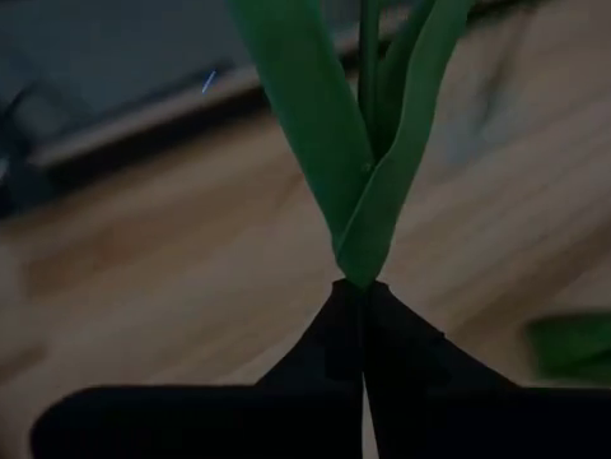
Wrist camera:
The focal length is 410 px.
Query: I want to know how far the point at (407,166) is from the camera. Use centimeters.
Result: About 9.2 centimetres.
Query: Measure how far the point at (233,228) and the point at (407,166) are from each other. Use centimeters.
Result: Straight line: 26.1 centimetres.
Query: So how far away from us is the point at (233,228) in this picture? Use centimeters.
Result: Maybe 34.0 centimetres.
